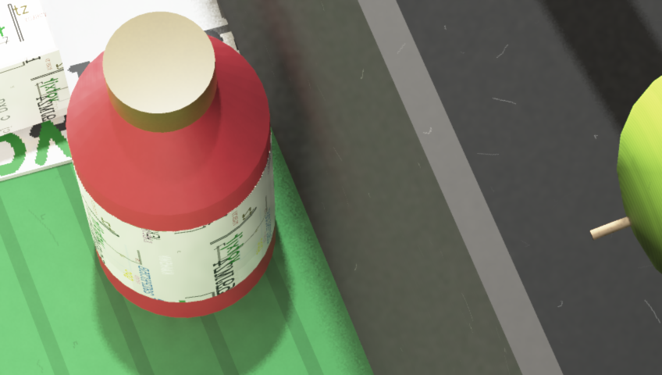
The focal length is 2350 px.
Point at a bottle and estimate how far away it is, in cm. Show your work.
Pixel: (175, 166)
Opposite edges: (76, 177), (272, 151)
Apparent size = √((272 - 76)² + (177 - 151)²) = 198 px
True size ≈ 5.6 cm
Distance from the camera = focal length × true size / apparent size = 2350 × 5.6 / 198 = 66.5 cm
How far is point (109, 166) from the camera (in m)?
0.649
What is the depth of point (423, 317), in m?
0.596
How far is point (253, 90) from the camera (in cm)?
66.1
